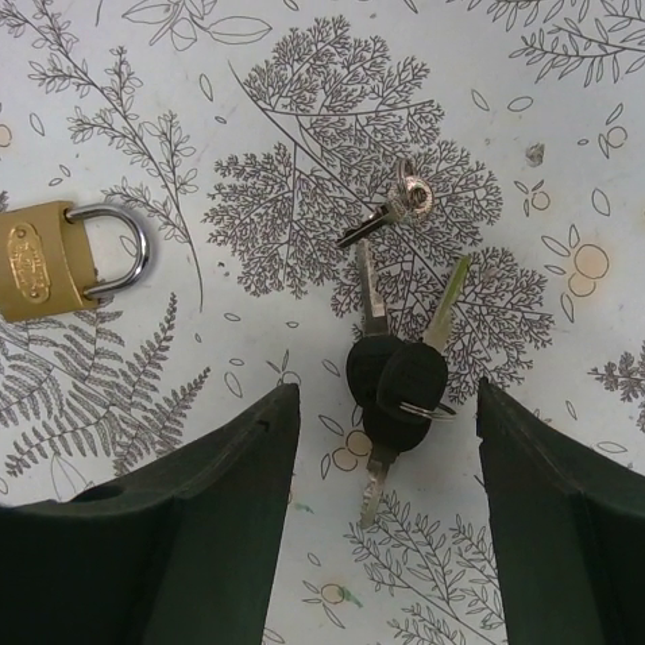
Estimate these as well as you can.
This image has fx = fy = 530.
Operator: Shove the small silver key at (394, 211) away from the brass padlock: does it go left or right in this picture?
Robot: right
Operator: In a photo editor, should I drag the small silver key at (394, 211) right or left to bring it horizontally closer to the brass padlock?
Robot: left
